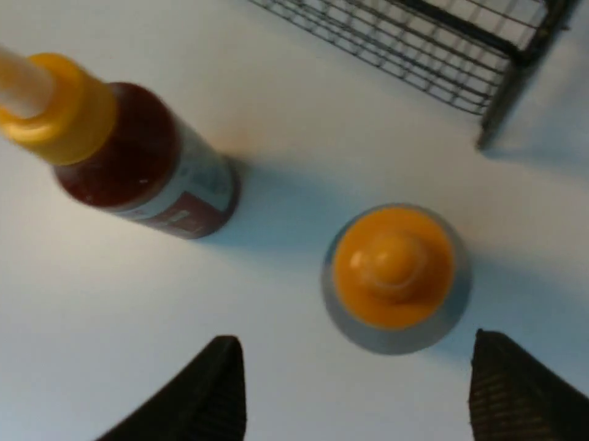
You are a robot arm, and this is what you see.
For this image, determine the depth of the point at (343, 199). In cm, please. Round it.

30

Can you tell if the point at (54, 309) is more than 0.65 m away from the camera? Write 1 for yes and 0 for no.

0

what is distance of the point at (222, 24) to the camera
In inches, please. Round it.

13

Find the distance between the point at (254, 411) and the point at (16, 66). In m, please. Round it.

0.21

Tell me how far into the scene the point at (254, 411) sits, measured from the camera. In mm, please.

293

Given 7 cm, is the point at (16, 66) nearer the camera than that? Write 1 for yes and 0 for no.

0

